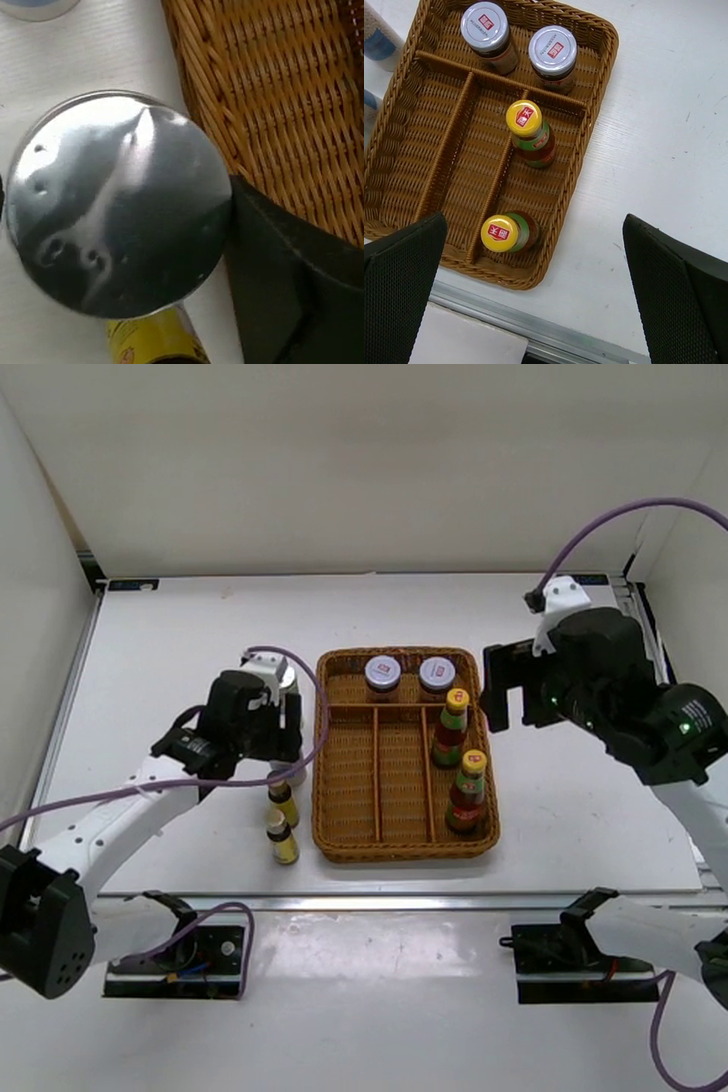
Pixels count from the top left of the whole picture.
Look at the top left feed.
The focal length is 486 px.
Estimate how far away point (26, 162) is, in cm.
11.9
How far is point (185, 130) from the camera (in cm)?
12.2
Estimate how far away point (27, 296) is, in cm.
26.6
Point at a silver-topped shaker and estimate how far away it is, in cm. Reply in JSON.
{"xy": [118, 202], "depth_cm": 12.0}
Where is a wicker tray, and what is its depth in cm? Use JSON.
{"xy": [184, 15], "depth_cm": 20.8}
